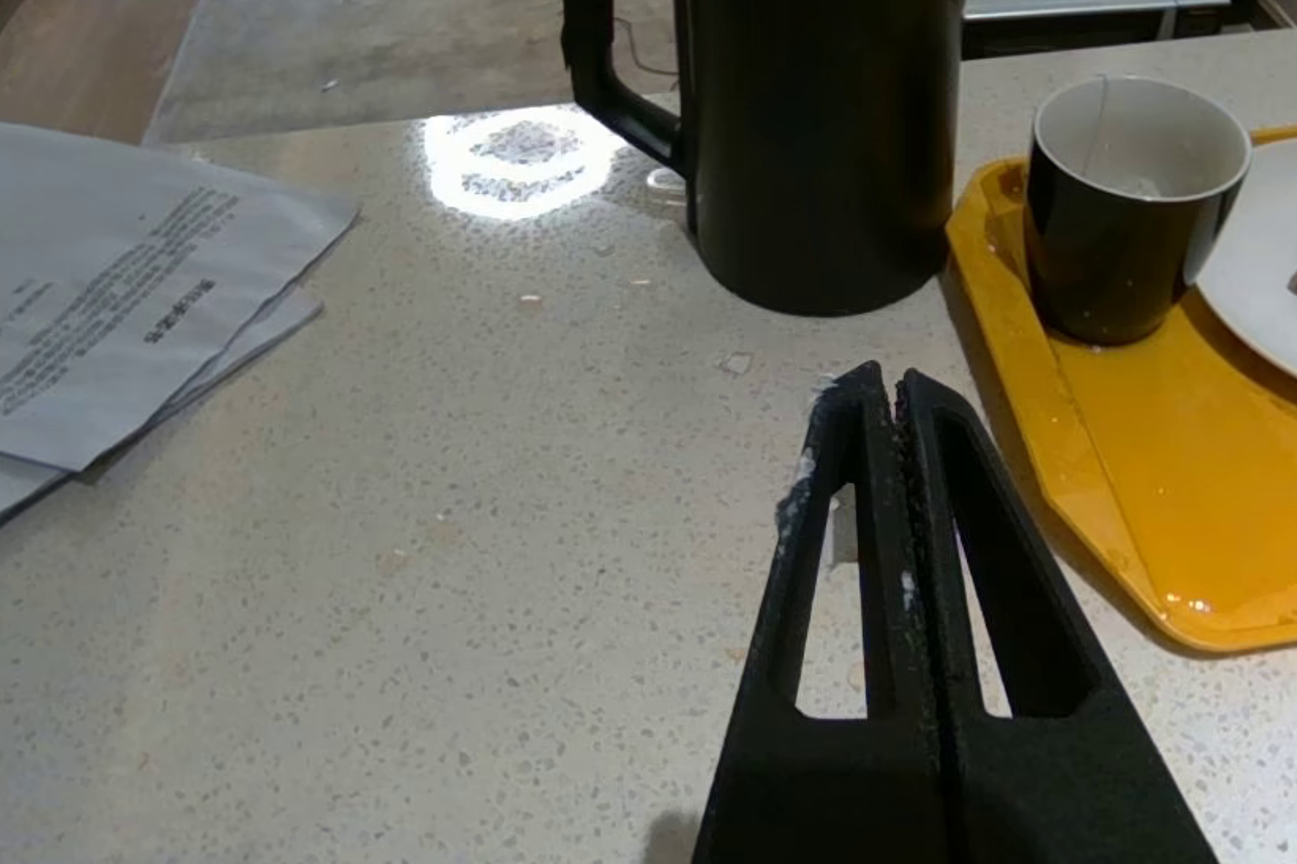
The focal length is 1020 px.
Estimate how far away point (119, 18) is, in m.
2.261
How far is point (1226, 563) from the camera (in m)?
0.409
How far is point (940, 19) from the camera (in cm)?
40.8
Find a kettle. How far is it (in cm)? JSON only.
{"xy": [819, 86], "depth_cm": 40.8}
